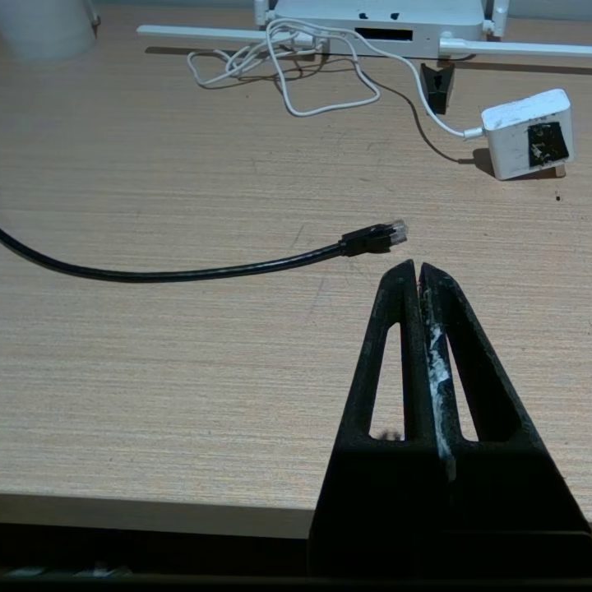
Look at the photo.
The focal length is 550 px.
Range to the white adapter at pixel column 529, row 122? approximately 354 mm
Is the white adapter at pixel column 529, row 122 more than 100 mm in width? no
